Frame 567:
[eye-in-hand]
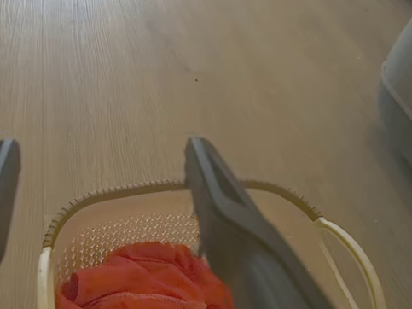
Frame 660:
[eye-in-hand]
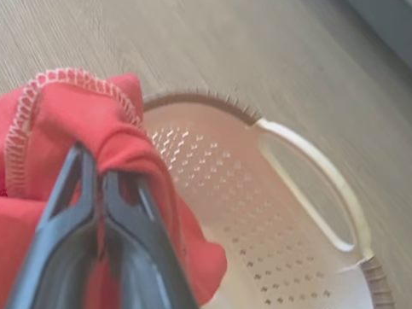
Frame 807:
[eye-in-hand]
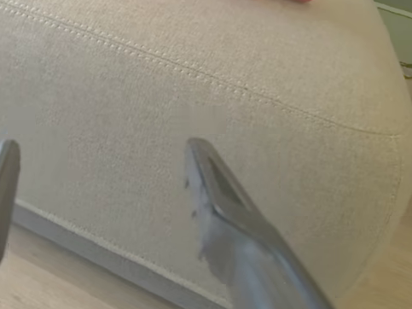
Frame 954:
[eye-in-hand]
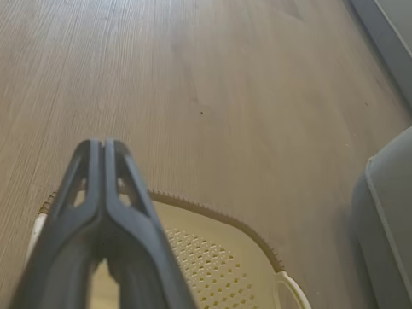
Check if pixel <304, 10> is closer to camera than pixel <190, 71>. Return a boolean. false
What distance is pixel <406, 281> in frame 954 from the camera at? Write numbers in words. twenty-eight inches
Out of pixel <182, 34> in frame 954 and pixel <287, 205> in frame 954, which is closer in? pixel <287, 205> in frame 954
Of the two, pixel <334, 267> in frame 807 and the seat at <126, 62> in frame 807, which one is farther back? pixel <334, 267> in frame 807
